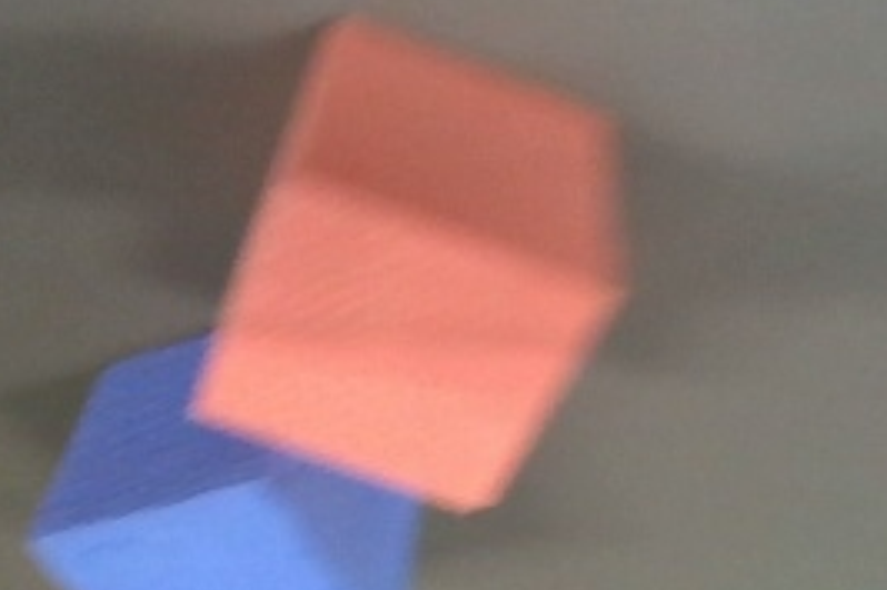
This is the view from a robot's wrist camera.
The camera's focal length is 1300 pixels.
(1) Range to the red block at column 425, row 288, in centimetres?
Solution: 22.3 centimetres
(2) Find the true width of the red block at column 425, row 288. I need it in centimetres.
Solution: 6.2 centimetres
